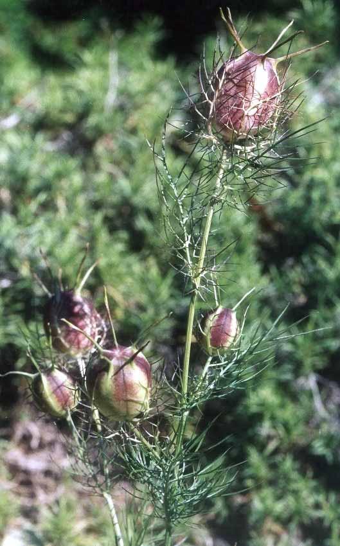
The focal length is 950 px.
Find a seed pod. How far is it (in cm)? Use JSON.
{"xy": [248, 88], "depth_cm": 28.2}
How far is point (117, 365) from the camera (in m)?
0.288
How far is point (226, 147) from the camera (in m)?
0.292
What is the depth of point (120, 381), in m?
0.286
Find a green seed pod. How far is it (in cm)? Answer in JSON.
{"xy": [120, 383], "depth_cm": 28.6}
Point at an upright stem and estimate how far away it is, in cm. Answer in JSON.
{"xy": [193, 301], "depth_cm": 29.8}
